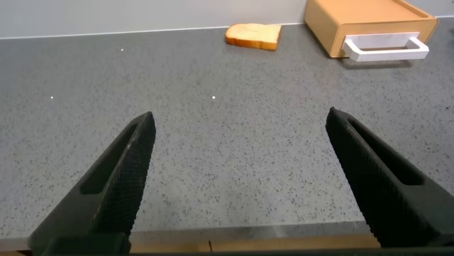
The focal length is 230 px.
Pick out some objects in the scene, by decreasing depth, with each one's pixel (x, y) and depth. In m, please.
bread slice: [257, 35]; 0.570 m
wooden box with drawer: [377, 30]; 0.482 m

